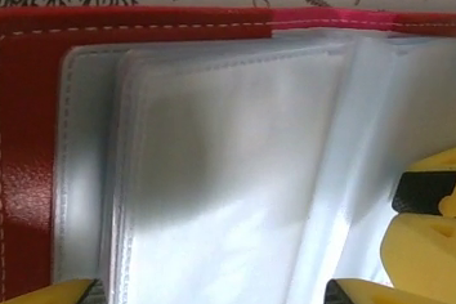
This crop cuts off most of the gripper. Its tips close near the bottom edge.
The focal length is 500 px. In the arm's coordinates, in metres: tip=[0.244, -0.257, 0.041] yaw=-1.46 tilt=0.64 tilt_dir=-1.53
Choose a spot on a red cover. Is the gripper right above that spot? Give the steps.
Red cover: pixel (19, 45)
Where the gripper would land: (173, 257)
Offset right in the image ≈ -0.019 m
Offset up in the image ≈ 0.048 m
Image right, in the arm's axes = (cos(yaw), sin(yaw)) = (cos(-1.46), sin(-1.46)) = (0.111, -0.994)
Image up, in the arm's axes = (-sin(yaw), cos(yaw)) = (0.994, 0.111)
Move = offset right · image right + offset up · image up = -0.019 · (0.111, -0.994) + 0.048 · (0.994, 0.111) = (0.046, 0.024) m
New position = tip + move = (0.244, -0.257) + (0.046, 0.024) = (0.290, -0.233) m
Distance to move = √(0.046² + 0.024²) = 0.052 m
Lined up (within 0.02 m)? 0.052 ≥ 0.02, so no
